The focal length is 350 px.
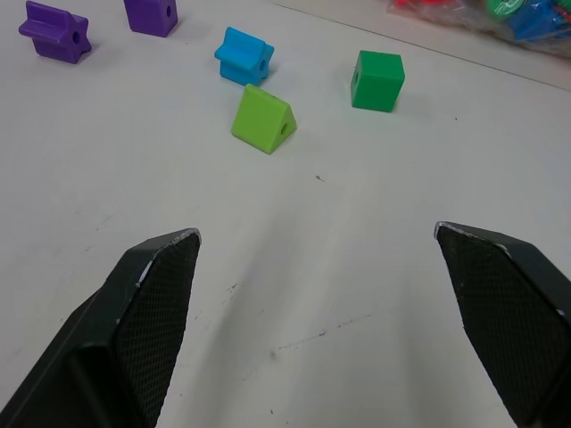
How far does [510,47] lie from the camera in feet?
1.144

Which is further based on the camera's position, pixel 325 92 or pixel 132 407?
pixel 325 92

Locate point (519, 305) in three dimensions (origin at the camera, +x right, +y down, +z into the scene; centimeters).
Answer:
(4.5, 1.8, 6.7)

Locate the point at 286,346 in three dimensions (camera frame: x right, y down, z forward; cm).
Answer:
(0.1, 5.9, 15.1)

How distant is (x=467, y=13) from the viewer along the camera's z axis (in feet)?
1.138

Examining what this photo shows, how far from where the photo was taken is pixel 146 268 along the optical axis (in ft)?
0.225

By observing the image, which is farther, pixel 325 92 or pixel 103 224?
pixel 325 92

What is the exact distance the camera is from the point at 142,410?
0.064 m

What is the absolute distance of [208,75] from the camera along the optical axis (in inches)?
10.51

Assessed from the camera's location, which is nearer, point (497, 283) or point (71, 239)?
point (497, 283)

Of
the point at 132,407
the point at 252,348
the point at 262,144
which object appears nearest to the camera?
the point at 132,407

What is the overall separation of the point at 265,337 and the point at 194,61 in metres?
0.224

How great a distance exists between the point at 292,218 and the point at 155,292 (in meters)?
0.126

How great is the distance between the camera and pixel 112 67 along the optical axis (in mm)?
262

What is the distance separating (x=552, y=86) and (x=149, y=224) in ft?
1.195

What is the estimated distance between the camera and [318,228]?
0.623 ft

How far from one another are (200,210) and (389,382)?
0.123 metres

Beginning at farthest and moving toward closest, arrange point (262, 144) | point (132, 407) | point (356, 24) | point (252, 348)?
point (356, 24) > point (262, 144) > point (252, 348) > point (132, 407)

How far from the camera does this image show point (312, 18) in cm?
34.1

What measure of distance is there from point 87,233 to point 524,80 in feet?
1.226

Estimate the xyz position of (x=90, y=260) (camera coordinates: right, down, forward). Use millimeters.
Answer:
(-93, 24, 166)

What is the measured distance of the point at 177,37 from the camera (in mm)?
293

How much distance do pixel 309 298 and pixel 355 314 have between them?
0.023m
